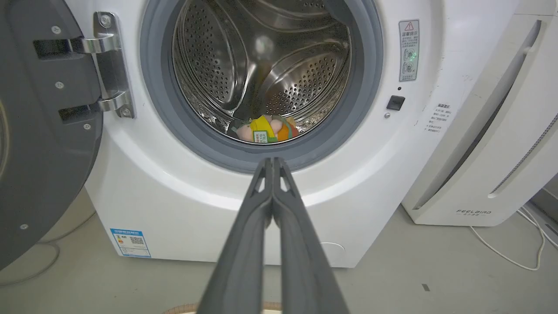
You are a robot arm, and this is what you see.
How long would a straight line from the point at (449, 153) to the point at (363, 272) be?
A: 36.8 in B: 8.3 in C: 17.5 in
C: 17.5 in

What's the z-distance of the point at (55, 84) from the camera?
A: 4.7 in B: 8.8 in
B: 8.8 in

nearer the camera? the point at (494, 182) or the point at (101, 123)
A: the point at (101, 123) B: the point at (494, 182)
A: the point at (101, 123)

Please report the distance between the lens and the point at (449, 153).
A: 9.0 in B: 17.9 in C: 12.7 in D: 25.2 in
D: 25.2 in

What is the true 3D distance from the point at (494, 182) to the point at (55, 84)?
A: 86.7 in B: 127.3 in C: 59.0 in D: 40.2 in
D: 40.2 in

How much distance lies between the point at (381, 146) and the point at (364, 261), point to point?
A: 10.1 in B: 28.0 in C: 16.8 in
C: 16.8 in

